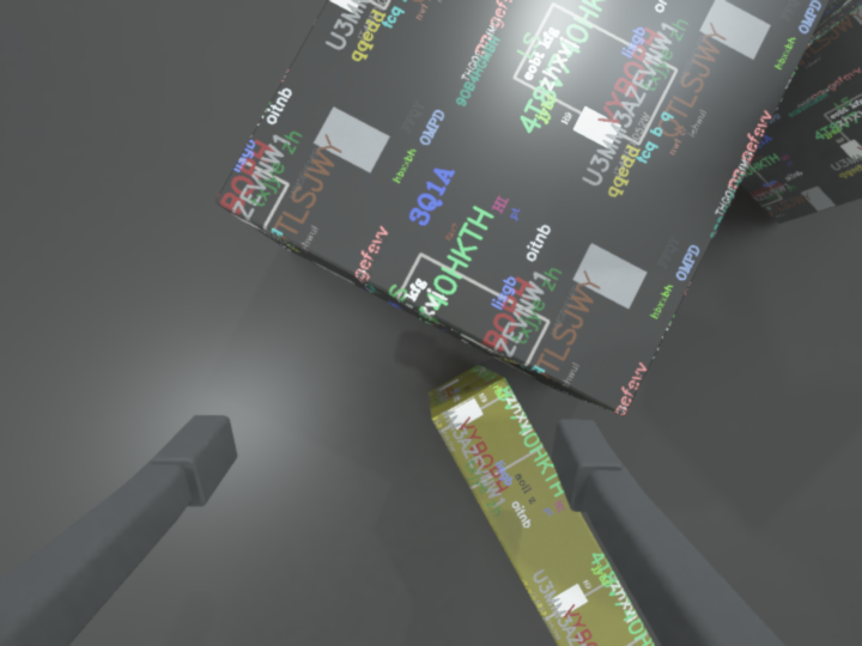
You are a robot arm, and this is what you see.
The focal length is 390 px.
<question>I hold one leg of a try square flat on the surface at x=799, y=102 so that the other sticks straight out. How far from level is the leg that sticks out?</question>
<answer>0 degrees</answer>
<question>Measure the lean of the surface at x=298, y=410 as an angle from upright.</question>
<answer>90 degrees</answer>
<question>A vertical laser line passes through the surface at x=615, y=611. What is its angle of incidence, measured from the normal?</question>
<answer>0 degrees</answer>
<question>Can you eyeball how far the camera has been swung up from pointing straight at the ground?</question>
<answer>2 degrees</answer>
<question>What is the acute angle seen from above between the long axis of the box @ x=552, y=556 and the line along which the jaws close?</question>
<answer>60 degrees</answer>
